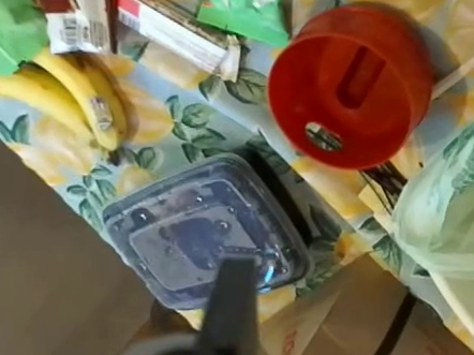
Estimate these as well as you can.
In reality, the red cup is 14.1 cm wide.
